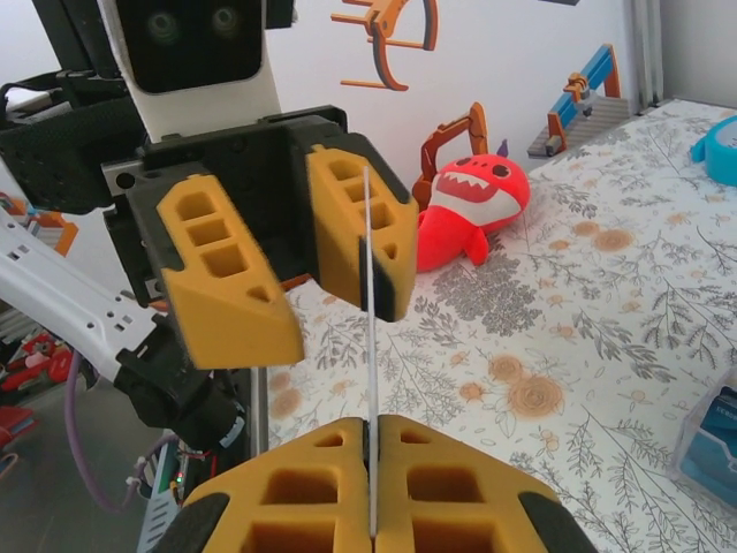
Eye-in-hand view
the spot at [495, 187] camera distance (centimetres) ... 55.0
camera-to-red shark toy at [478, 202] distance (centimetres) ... 55.4
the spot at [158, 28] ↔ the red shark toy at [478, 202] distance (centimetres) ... 46.4
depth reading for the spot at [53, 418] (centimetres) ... 68.6
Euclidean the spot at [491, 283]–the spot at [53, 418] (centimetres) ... 67.7
